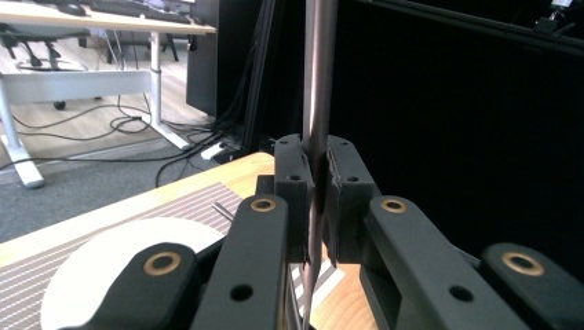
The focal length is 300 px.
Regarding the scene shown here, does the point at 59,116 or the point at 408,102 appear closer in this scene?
the point at 408,102

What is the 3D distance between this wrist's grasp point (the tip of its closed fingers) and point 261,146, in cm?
174.0

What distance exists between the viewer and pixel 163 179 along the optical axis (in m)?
1.62

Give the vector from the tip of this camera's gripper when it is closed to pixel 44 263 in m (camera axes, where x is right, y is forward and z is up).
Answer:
(-0.316, 0.265, -0.128)

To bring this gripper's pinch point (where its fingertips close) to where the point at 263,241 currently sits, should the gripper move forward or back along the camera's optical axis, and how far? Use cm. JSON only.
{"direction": "back", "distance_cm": 4.5}

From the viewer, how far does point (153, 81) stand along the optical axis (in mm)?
2011

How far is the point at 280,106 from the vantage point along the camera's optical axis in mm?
1689

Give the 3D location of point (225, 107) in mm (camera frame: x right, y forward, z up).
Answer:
(-471, 2106, 404)

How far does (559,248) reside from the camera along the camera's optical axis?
1.922 feet

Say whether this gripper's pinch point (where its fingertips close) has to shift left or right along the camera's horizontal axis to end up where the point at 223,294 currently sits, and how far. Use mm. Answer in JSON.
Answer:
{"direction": "left", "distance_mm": 16}

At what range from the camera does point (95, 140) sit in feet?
5.97

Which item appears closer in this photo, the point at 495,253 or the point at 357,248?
the point at 495,253

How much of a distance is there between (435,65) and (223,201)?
519 millimetres

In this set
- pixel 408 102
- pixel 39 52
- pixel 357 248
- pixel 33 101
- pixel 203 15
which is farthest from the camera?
pixel 39 52

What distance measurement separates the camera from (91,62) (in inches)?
103.87

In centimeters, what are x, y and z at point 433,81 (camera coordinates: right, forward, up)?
(30.5, 64.4, 18.1)

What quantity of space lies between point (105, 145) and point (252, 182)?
1588 mm

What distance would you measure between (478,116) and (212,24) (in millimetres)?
1698

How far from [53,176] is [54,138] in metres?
0.43

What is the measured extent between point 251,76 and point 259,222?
165.7 centimetres

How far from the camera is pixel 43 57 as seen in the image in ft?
7.00

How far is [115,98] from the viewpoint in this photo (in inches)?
93.89

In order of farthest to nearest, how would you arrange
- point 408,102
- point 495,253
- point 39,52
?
point 39,52 → point 408,102 → point 495,253

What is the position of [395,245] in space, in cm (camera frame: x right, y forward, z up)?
(2.2, 6.2, -1.7)

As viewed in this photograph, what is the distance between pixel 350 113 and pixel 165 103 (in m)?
2.15

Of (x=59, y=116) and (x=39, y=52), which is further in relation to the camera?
(x=39, y=52)

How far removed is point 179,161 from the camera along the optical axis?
1.80 m
